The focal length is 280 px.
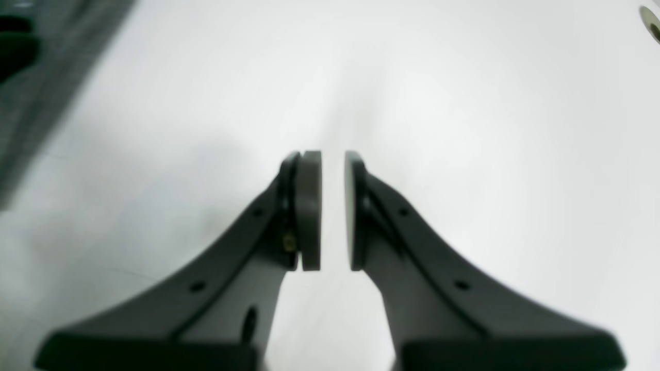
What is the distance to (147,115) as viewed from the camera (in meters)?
0.215

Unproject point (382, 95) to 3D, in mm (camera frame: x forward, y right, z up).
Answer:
(249, 46, 80)

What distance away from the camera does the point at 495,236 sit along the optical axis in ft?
0.790

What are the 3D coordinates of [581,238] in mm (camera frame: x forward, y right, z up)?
(254, 228, -48)

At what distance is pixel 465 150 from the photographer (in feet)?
0.827

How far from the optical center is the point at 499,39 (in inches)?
11.13

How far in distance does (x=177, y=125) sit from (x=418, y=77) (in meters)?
0.210

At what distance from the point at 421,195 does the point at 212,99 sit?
0.614 ft

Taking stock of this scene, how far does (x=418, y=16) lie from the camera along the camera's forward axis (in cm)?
27.3

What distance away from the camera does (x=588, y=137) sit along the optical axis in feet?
0.907

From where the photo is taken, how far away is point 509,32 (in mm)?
287

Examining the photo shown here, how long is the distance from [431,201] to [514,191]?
0.083m

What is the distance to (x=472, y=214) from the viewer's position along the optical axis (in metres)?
0.241

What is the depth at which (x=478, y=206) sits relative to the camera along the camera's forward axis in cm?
24.3

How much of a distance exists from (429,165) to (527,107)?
124 millimetres

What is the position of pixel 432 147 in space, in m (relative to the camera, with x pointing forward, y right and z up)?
(0.247, 0.089, 0.033)

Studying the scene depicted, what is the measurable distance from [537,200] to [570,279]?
7.2cm

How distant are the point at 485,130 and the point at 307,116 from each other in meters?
0.165
